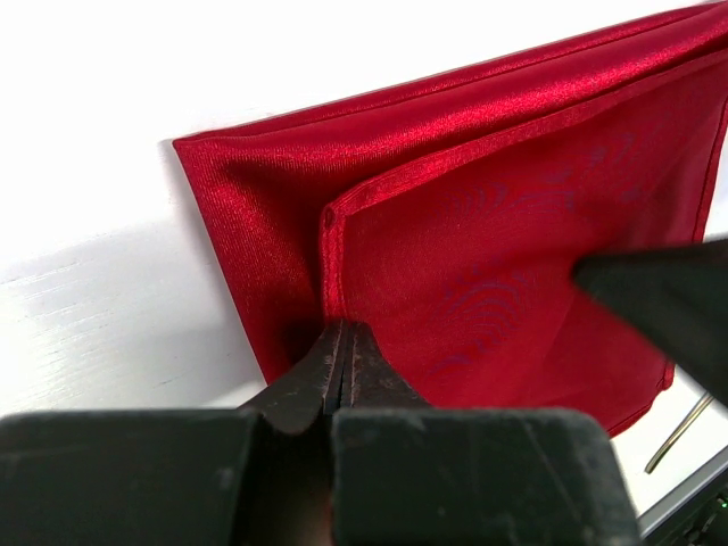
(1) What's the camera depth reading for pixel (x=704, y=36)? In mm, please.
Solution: Estimated at 171 mm.
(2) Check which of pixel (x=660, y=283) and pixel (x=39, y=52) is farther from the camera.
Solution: Looks like pixel (x=660, y=283).
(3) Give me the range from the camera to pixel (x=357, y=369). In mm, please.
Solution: Maybe 99 mm.
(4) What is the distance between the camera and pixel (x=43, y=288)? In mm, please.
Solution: Depth: 103 mm.
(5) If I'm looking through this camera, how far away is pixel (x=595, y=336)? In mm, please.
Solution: Looks like 229 mm.
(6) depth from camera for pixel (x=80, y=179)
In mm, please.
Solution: The depth is 98 mm.
